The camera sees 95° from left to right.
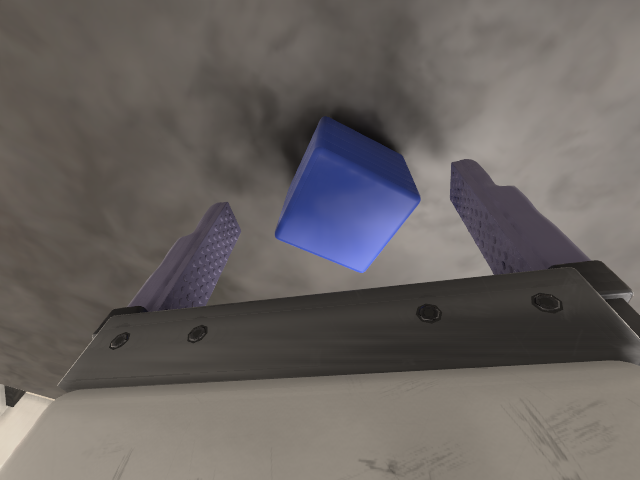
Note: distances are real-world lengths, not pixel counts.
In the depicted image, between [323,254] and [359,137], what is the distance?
0.061 metres

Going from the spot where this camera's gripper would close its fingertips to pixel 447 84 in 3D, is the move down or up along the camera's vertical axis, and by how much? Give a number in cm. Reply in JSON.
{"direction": "up", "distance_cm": 5.3}

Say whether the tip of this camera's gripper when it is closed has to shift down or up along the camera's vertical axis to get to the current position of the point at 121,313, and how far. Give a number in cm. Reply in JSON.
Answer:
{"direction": "down", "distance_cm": 4.4}

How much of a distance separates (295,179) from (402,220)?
2.22 inches

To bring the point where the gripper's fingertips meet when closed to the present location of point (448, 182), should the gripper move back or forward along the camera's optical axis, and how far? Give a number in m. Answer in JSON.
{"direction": "forward", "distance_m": 0.019}

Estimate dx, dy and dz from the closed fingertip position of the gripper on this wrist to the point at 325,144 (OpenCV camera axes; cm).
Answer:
(-0.6, -1.7, -3.4)

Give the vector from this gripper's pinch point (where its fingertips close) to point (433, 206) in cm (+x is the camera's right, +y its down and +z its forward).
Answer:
(6.1, 0.0, 2.8)

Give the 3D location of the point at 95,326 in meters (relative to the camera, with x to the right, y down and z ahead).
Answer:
(-0.212, 0.082, 0.278)

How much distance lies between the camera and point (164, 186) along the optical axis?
18.3 centimetres

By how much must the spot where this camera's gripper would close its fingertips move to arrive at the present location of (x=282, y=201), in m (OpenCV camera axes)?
(-0.031, -0.004, 0.033)

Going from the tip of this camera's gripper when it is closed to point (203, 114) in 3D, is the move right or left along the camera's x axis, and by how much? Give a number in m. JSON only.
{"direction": "left", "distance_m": 0.069}

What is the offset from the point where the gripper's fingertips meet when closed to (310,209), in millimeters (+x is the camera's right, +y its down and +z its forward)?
(-12, 7, -23)

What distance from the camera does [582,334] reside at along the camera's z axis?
0.158 ft

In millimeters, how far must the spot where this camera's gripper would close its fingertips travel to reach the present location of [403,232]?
64

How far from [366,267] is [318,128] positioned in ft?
0.231

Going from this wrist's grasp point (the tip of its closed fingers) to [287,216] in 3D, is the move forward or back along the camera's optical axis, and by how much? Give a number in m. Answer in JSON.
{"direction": "back", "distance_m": 0.020}

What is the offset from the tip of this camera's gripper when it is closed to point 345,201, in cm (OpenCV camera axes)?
(0.3, 0.4, -2.7)

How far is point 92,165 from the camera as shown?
0.177 m

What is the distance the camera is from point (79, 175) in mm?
182

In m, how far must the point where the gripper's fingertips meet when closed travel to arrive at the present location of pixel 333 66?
0.062
